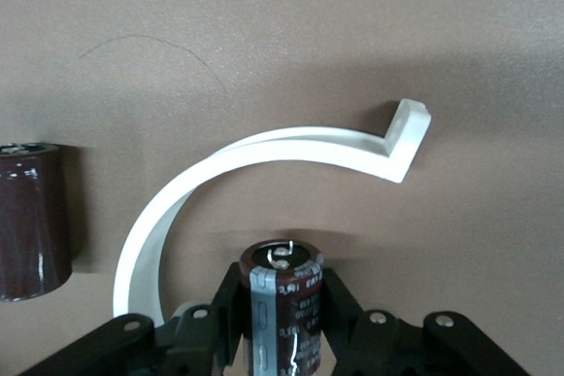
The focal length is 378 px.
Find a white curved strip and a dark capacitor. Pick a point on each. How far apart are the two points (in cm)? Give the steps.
White curved strip: at (276, 150), depth ≈ 13.2 cm
Dark capacitor: at (282, 302), depth ≈ 12.4 cm
Gap across the image ≈ 5.0 cm
Depth gap = 13.2 - 12.4 = 0.8 cm
Total distance = sqrt(gap across the image^2 + depth gap^2) = sqrt(5.0^2 + 0.8^2) = 5.1 cm
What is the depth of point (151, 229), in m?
0.145
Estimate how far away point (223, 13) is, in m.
0.149
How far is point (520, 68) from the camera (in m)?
0.141
